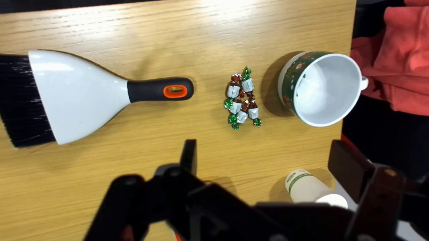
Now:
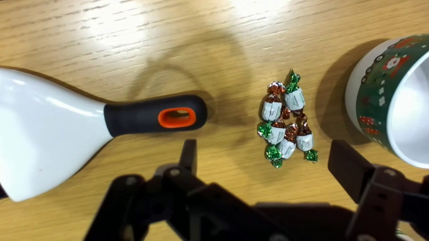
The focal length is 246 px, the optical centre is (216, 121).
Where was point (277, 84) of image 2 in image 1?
[237, 75]
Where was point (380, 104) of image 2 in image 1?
[291, 88]
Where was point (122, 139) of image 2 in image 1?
[136, 105]
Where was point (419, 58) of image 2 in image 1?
[309, 65]
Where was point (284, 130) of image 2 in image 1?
[240, 104]
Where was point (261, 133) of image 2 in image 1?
[226, 106]
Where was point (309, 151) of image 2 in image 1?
[256, 119]
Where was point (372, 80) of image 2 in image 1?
[289, 75]
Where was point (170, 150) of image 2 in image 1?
[167, 114]
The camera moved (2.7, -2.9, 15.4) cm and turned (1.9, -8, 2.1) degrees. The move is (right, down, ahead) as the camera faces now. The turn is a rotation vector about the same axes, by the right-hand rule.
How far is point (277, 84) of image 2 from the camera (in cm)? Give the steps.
Same point in image 1: (237, 75)
Lens distortion: small
Without the rotation = (237, 75) rotated by (-1.9, 8, -2.1) degrees = (270, 81)
Parallax in x = 270 - 277 = -7 px, too small to triangulate
Depth by eye ≈ 27.1 cm
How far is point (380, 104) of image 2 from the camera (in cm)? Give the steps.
Same point in image 1: (291, 88)
Lens distortion: small
Without the rotation = (291, 88) rotated by (-1.9, 8, -2.1) degrees = (329, 91)
Parallax in x = 329 - 380 = -51 px
Pixels from centre = 329 - 216 = 113 px
Depth = (focal length × move right - pixels from centre × move ahead) / parallax = (246 × 2.7 - 113 × 15.4) / (-51) = (664.2 - 1740.2) / (-51) = -1076 / (-51) = 21.1 cm
